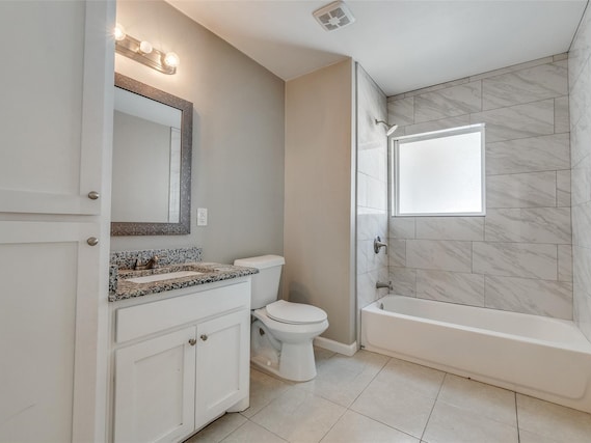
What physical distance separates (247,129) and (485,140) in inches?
82.6

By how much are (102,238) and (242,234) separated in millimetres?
1245

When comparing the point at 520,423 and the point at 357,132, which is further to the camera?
the point at 357,132

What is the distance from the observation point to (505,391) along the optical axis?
1712 millimetres

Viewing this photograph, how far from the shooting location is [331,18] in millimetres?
1797

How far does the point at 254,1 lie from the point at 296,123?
1011 mm

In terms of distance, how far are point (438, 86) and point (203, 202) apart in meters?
2.46

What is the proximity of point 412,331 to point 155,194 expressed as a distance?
2061 millimetres

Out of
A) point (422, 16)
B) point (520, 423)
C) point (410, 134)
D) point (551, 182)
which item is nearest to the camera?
point (520, 423)

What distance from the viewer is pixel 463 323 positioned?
245 centimetres

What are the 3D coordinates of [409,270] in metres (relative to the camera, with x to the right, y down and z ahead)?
(1.17, 0.50, 2.76)

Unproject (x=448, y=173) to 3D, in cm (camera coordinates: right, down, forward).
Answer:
(150, -47, 265)

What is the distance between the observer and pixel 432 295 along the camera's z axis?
2633 millimetres

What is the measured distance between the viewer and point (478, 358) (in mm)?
1817

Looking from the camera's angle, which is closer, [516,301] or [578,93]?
[578,93]

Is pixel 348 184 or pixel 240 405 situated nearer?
pixel 240 405

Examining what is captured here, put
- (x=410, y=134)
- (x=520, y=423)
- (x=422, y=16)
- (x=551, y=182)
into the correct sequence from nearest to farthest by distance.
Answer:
(x=520, y=423) < (x=422, y=16) < (x=551, y=182) < (x=410, y=134)

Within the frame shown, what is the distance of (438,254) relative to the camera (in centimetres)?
261

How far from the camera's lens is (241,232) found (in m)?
2.20

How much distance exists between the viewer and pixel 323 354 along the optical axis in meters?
2.24

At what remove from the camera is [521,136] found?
7.35 feet

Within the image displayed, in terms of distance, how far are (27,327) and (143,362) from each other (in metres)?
0.43

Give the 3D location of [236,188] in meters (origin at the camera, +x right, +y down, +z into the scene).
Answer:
(-0.46, -0.26, 2.17)
